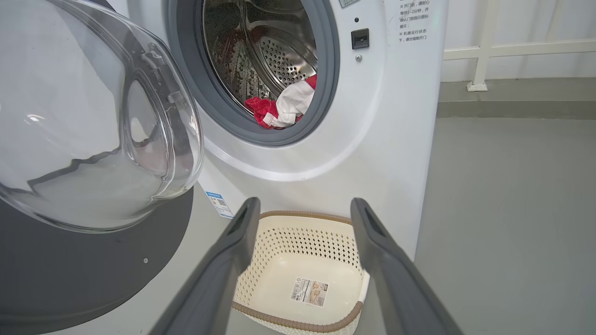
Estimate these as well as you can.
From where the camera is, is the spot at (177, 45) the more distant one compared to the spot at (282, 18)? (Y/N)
N.
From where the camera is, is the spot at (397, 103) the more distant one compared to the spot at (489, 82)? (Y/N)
N.
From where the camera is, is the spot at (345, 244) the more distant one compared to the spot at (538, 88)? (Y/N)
N.
